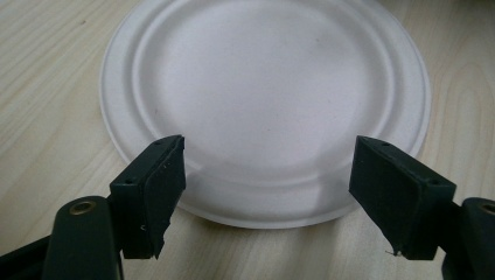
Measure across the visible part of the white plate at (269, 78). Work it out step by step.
True span ≈ 16.4 cm
Edges: (103, 114), (427, 114)
Span in the image = 427 − 103 = 324 px
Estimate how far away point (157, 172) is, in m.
0.070
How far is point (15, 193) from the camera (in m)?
0.117
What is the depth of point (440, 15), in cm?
17.3
